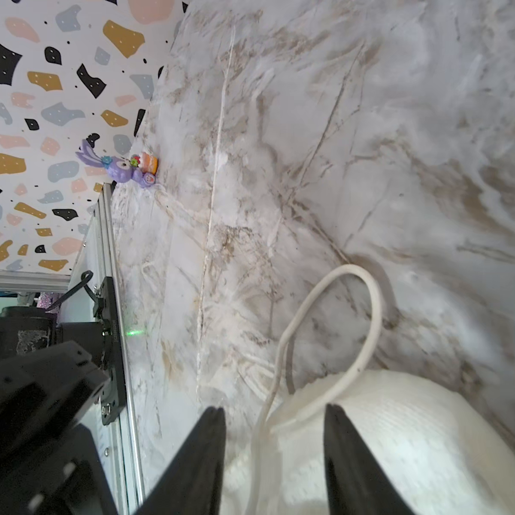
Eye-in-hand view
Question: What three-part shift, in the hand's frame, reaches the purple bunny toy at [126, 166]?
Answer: 19.6 centimetres left; 1.6 centimetres up; 32.1 centimetres forward

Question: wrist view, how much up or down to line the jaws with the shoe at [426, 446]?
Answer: 1.4 centimetres down

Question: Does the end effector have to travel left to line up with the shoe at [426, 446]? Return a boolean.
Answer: False

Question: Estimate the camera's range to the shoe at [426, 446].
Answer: Approx. 10.1 centimetres

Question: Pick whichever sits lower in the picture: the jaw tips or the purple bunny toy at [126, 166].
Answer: The jaw tips

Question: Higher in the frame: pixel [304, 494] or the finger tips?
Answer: The finger tips

